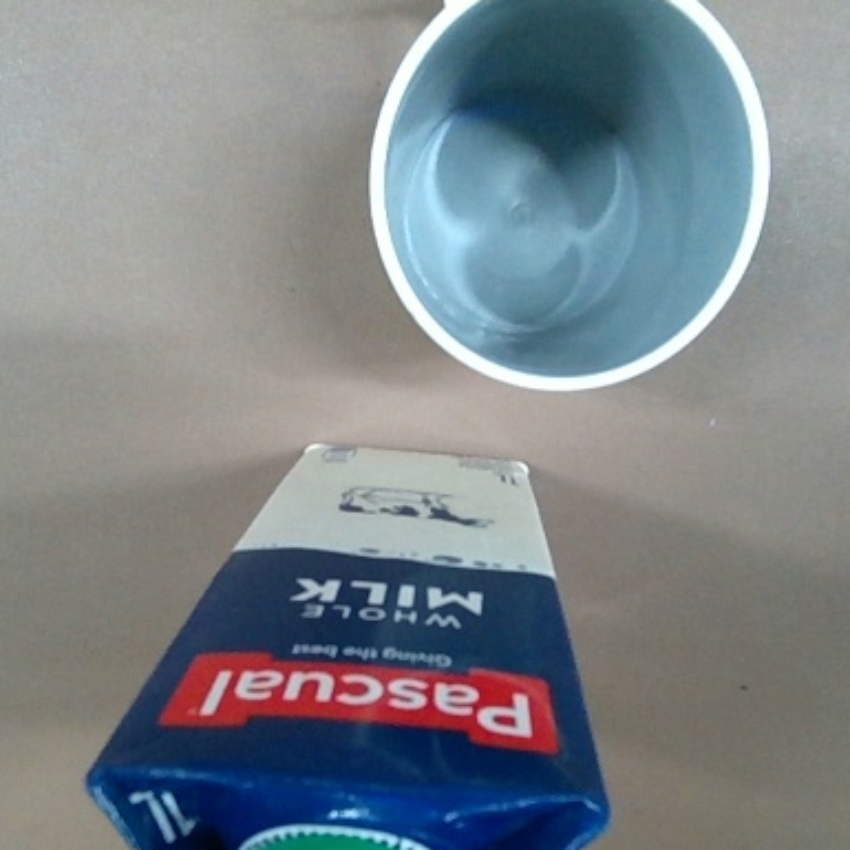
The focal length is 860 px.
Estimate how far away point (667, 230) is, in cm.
23.3
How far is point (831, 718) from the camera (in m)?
0.314
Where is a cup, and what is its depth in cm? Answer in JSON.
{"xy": [570, 184], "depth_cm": 25.9}
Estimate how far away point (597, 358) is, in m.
0.198
